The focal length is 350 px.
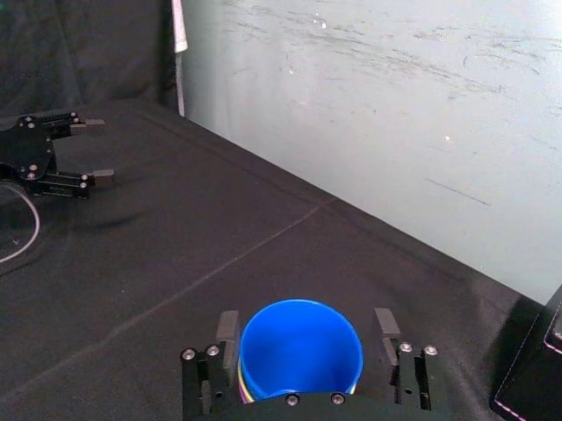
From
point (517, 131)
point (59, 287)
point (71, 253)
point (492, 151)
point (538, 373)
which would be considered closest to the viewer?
point (538, 373)

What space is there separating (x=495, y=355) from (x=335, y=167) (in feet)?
1.936

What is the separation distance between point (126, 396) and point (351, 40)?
703 mm

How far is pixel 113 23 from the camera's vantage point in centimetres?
71.3

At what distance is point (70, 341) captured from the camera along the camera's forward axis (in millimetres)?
287

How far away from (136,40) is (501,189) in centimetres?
79.3

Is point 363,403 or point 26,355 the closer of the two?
point 363,403

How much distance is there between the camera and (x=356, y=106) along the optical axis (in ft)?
2.414

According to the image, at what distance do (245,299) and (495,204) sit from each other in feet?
1.628

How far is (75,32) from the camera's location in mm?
680

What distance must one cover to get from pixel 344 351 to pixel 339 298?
14.3cm

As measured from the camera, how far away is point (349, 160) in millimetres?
800

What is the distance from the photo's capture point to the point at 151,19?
29.58 inches

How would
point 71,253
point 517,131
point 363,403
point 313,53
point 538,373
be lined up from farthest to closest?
point 313,53, point 517,131, point 71,253, point 538,373, point 363,403

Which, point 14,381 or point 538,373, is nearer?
point 538,373

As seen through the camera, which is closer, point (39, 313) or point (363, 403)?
point (363, 403)

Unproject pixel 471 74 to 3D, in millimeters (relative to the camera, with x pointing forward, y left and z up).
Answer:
(559, -304, 232)

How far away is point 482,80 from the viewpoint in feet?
1.804

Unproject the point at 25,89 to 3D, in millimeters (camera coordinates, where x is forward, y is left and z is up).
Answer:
(672, 507, 250)

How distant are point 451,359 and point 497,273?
427 mm

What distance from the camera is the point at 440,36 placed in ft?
1.880

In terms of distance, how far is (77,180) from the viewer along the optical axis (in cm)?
32.8

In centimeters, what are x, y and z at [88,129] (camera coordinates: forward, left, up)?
(37.9, 21.7, 9.6)
